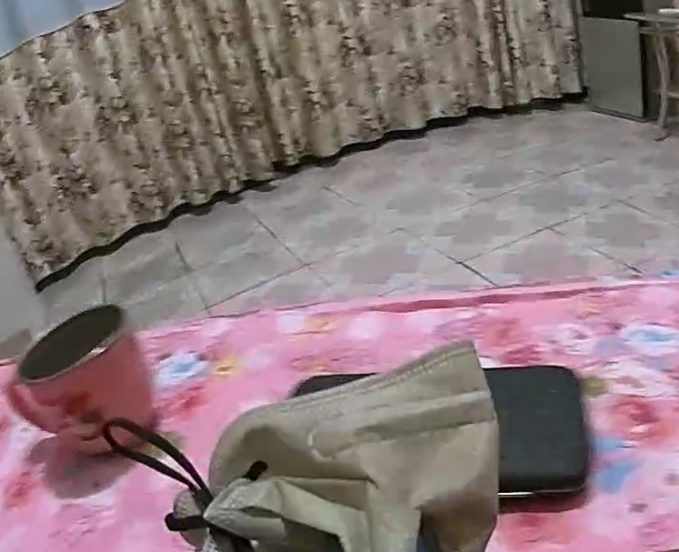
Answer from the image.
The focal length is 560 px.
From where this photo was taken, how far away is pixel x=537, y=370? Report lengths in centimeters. 27.0 cm or so.
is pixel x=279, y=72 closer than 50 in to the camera No
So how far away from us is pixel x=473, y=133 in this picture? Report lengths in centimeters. It's 248.8 cm away.
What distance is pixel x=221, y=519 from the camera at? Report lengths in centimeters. Its depth is about 11.8 cm.
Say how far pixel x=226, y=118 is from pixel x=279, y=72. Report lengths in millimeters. They're about 293 mm apart.
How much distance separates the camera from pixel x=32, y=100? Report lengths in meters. Its depth is about 1.863 m.
